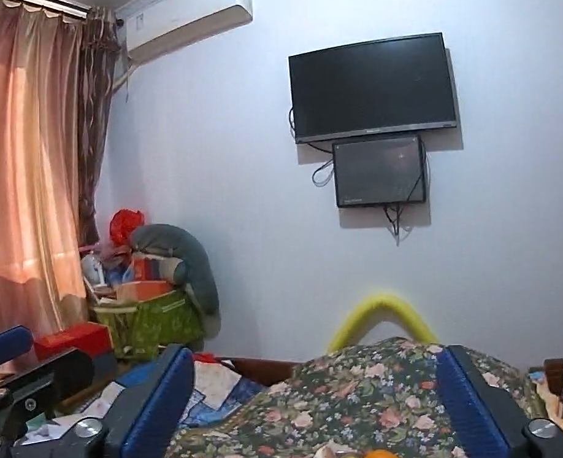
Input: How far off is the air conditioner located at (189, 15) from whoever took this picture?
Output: 184.0 cm
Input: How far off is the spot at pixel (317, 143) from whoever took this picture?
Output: 174.5 cm
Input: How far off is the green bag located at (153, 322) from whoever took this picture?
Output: 173.9 cm
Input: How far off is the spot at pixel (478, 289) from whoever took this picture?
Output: 150.1 cm
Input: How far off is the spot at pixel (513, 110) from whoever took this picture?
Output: 136.6 cm
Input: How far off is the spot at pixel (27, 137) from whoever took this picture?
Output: 170.3 cm
